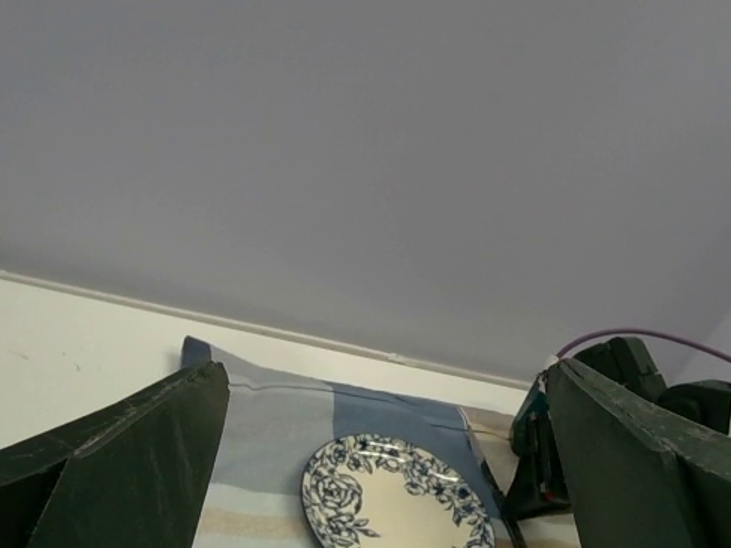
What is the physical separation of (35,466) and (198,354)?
63.3 cm

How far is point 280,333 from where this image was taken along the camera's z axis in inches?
32.95

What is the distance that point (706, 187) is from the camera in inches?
33.45

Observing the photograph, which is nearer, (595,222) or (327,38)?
(327,38)

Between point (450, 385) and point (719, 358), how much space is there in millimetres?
508

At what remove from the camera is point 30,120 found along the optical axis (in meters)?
0.669

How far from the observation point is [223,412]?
0.149 m

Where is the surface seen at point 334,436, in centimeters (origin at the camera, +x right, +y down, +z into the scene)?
(-3.5, 18.7, 67.1)

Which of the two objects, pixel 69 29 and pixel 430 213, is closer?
pixel 69 29

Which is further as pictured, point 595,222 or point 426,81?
point 595,222

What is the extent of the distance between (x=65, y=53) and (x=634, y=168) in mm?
719

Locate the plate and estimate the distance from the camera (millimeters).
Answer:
(400,518), 597 millimeters

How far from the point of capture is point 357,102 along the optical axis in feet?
2.332

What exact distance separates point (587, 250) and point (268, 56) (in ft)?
1.742

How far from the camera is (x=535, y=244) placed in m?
0.853

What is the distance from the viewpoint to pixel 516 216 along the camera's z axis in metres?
0.824

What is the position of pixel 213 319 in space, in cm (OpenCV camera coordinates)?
(-20.4, 6.2, 80.6)

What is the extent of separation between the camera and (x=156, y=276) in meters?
0.783
